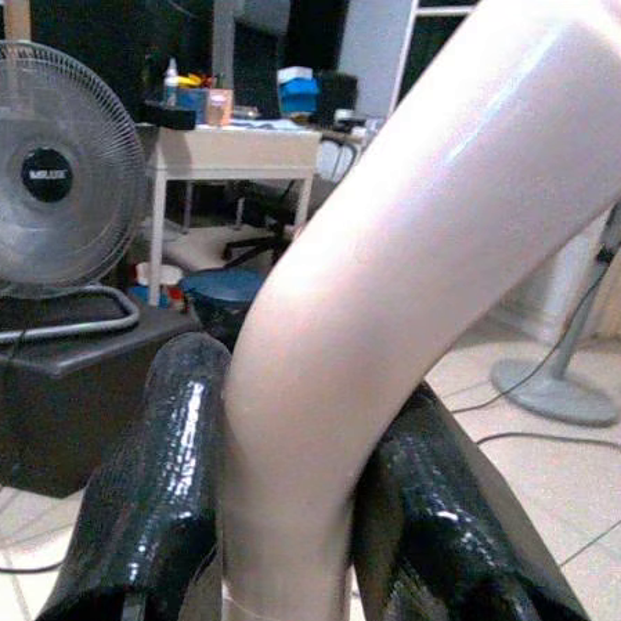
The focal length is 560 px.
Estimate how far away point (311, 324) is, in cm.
6.4
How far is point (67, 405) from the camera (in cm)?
96.5
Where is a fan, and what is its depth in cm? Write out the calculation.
Location: (18, 174)
Edge pixels: (4, 41), (42, 336)
Size in pixels = √((42 - 4)² + (336 - 41)²) = 297 px
True size ≈ 48.1 cm
Distance = focal length × true size / size in pixels = 560 × 48.1 / 297 = 90.7 cm
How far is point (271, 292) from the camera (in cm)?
7.2
